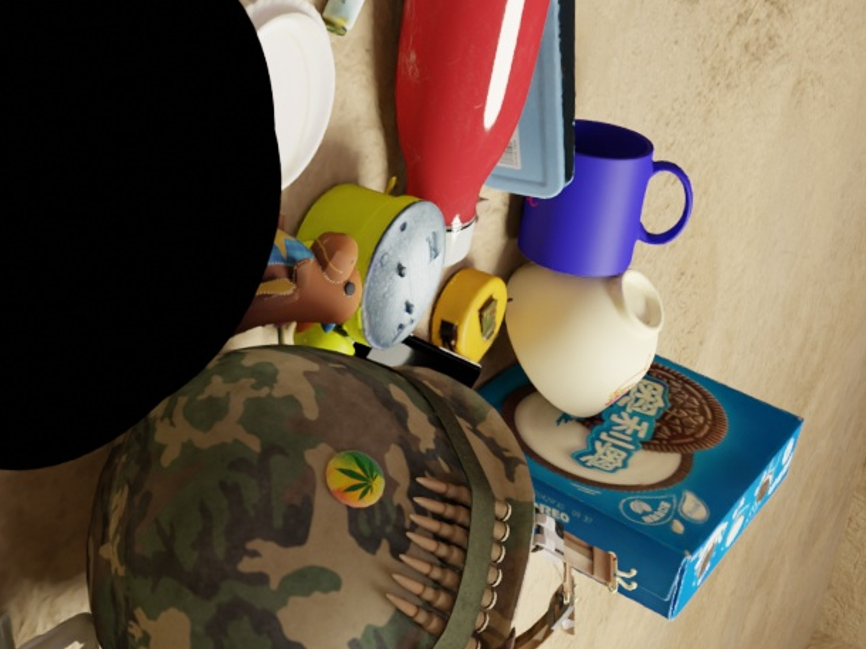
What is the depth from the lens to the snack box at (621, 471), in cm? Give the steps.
Edges: (479, 390), (749, 524)
Actual span across the line of sight ≈ 21.8 cm
Apparent span = √((749 - 479)² + (524 - 390)²) = 301 px
Focal length ≈ 1300 px
Depth = focal length · actual span / apparent span = 1300 · 21.8 / 301 = 94.2 cm
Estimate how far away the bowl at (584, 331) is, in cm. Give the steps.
Edges: (505, 326), (662, 326)
Actual span across the line of sight ≈ 10.9 cm
Apparent span = 662 - 505 = 157 px
Depth = focal length · actual span / apparent span = 1300 · 10.9 / 157 = 90.3 cm
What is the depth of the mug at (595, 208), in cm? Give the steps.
Edges: (644, 136), (556, 272)
Actual span across the line of sight ≈ 11.0 cm
Apparent span = √((644 - 556)² + (272 - 136)²) = 162 px
Depth = focal length · actual span / apparent span = 1300 · 11.0 / 162 = 88.3 cm
